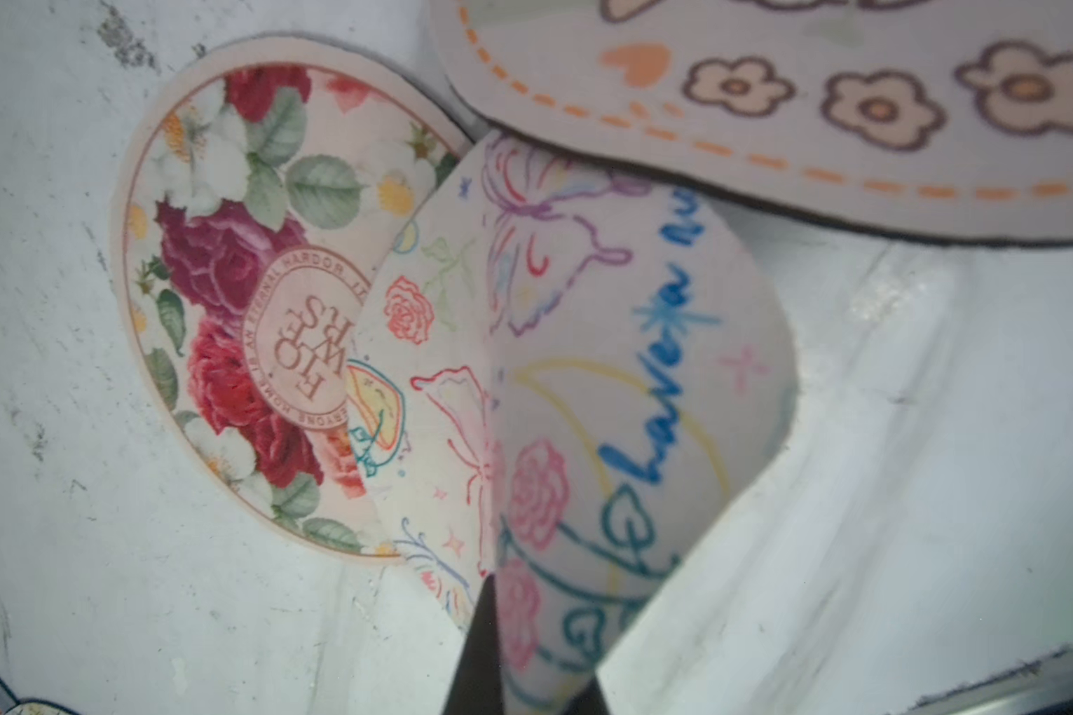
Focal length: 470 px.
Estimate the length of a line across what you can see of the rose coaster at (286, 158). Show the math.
Real size ≈ 17.0 cm
Edge pixels: (233, 492), (314, 43)
Size in pixels = √((314 − 233)² + (492 − 43)²) = 456 px
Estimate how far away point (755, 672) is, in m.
0.16
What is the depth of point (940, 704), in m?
0.14
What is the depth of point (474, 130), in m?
0.13
